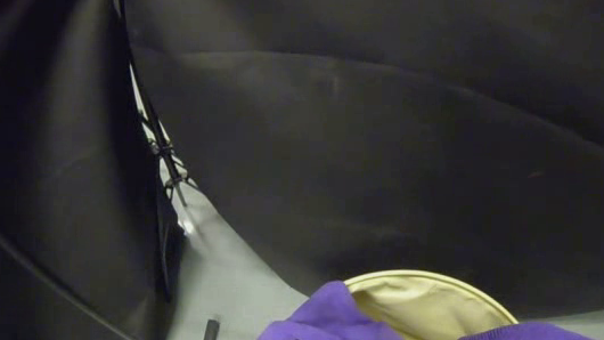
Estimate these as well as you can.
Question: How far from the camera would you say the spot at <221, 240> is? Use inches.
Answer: roughly 30.0 in

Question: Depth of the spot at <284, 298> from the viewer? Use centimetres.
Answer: roughly 67.7 cm

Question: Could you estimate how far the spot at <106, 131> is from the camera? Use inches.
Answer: roughly 17.7 in

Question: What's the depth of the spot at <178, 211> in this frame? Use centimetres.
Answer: roughly 79.3 cm

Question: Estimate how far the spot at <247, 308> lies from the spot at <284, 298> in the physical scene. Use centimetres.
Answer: roughly 7.7 cm

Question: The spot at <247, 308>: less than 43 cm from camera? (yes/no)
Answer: no

